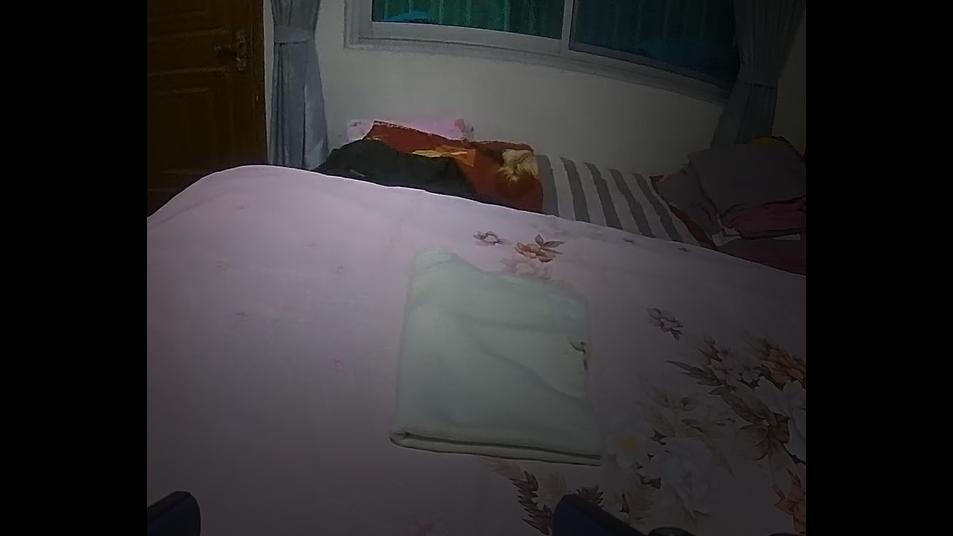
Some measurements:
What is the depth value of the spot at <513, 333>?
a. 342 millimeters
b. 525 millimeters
b
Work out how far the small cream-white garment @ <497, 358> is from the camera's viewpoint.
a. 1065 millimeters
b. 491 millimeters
b
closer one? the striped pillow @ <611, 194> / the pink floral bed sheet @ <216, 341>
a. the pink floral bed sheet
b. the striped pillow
a
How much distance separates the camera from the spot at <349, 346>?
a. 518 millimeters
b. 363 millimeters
a
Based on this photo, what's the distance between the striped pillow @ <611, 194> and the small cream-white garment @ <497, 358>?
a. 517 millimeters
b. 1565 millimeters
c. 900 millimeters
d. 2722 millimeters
b
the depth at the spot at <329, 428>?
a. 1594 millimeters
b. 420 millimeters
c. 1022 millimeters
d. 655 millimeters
b
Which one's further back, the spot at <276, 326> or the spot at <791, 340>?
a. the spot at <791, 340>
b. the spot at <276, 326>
a
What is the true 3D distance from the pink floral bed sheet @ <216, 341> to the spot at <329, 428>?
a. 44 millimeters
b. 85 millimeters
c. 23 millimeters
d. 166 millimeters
d
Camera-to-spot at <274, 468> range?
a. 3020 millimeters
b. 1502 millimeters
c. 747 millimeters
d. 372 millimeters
d
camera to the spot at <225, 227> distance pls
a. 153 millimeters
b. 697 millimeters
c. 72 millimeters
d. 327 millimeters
b
